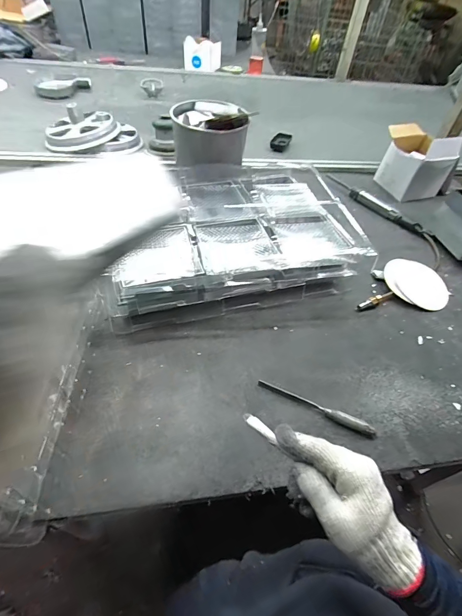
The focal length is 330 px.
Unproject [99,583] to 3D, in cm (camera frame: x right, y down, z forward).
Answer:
(-36.5, 76.4, 91.7)

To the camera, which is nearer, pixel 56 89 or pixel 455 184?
pixel 455 184

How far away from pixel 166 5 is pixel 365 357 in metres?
1.866

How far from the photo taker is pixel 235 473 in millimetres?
431

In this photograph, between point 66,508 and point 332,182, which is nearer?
point 66,508

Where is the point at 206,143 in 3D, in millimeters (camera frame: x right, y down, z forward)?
(-58, -390, 786)

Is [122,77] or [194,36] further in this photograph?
[194,36]

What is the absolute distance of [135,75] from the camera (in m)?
1.461

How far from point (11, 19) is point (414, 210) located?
194.4 centimetres

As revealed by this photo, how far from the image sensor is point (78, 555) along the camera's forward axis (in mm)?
944

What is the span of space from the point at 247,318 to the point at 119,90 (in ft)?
4.294

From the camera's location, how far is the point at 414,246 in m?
0.875

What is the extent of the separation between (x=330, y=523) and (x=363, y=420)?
209mm

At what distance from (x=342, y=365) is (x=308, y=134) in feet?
4.137

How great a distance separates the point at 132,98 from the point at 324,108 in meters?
0.809

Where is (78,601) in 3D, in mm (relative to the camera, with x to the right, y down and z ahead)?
(-412, 795, 895)

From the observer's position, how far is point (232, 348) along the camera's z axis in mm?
560

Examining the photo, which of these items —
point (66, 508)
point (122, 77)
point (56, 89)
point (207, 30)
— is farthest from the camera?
point (207, 30)

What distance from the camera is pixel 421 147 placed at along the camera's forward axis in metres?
1.090

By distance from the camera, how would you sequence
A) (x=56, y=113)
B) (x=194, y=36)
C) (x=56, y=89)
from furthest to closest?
1. (x=194, y=36)
2. (x=56, y=89)
3. (x=56, y=113)

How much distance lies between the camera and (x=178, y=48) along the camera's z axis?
1623 millimetres

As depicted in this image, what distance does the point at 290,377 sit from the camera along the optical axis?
53.9 centimetres

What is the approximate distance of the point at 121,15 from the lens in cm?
169.0
